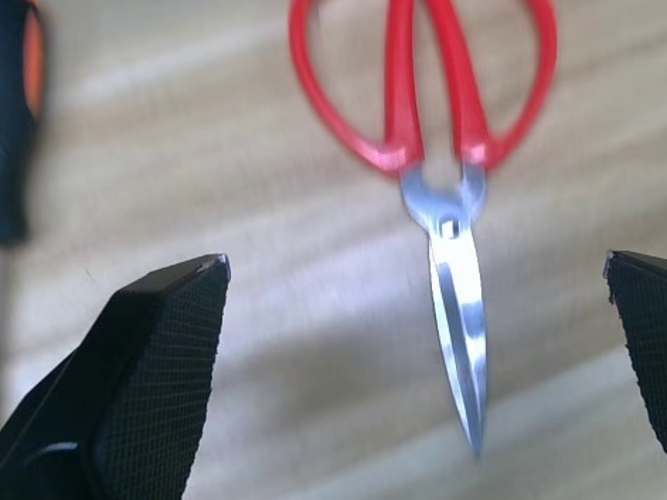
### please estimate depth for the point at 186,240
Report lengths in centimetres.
17 cm

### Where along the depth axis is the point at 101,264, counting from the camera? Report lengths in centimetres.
17 cm

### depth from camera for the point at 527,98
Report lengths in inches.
7 in

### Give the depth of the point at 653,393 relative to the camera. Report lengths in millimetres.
83 mm

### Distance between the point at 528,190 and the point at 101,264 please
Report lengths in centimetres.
13 cm

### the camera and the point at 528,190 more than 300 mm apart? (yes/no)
no

